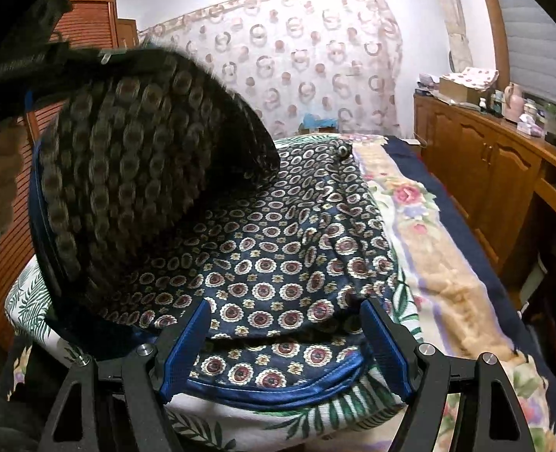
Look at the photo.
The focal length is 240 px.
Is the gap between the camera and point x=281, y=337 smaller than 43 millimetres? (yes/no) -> No.
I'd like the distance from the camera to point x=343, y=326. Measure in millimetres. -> 101 millimetres.
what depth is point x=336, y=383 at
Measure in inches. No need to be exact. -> 3 inches.
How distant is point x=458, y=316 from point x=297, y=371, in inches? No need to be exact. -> 17 inches.
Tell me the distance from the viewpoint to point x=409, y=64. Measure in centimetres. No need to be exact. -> 151 centimetres.
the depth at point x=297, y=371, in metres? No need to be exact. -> 0.09 metres.
